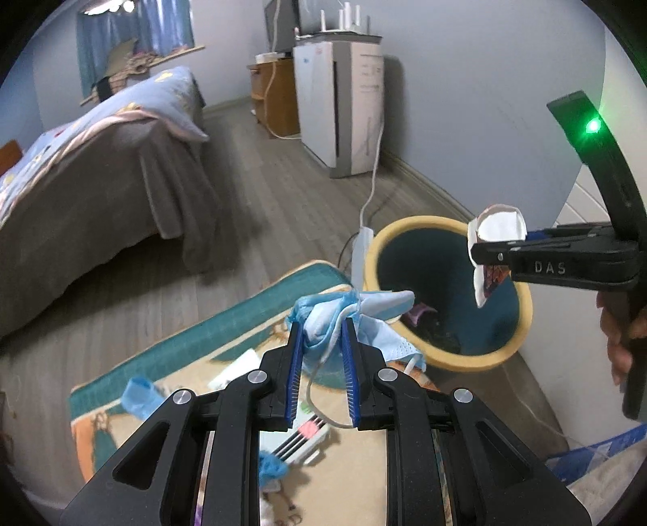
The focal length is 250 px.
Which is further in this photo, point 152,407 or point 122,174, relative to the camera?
point 122,174

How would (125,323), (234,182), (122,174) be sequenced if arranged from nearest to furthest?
1. (122,174)
2. (125,323)
3. (234,182)

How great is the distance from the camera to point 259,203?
0.89 m

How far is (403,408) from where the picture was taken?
61 millimetres

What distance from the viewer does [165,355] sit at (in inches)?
10.37

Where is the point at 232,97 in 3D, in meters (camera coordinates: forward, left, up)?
(2.343, 1.100, 2.039)

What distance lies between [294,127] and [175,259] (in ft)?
3.58

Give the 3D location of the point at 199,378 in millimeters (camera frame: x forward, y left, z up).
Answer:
(253, 152, -135)

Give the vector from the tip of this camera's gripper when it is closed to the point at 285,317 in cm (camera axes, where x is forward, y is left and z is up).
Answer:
(17.1, 4.8, -2.7)

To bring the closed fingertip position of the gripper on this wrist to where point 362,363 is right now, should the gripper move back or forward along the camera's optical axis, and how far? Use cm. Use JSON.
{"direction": "back", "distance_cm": 4.5}

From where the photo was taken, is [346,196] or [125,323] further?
[346,196]

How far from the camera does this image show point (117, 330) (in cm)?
53.8

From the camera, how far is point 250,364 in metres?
0.25

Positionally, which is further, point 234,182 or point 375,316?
point 234,182

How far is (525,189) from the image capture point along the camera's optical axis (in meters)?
0.47

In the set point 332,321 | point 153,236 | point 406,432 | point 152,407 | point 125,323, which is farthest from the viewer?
point 153,236

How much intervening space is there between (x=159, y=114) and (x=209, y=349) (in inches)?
22.81

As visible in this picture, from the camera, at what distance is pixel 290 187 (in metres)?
0.95

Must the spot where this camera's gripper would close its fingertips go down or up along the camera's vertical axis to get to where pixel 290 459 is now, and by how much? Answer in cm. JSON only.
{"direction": "down", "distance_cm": 15.1}

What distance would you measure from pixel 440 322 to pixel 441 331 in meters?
0.02

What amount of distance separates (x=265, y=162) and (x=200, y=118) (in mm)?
799

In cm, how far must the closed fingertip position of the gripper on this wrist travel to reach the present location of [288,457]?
16.4

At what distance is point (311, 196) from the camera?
907 mm

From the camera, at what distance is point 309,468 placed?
0.19 meters

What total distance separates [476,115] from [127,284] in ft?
4.00

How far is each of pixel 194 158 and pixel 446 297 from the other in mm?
809

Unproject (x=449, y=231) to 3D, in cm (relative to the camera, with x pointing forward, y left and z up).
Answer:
(38.3, -21.4, 6.1)
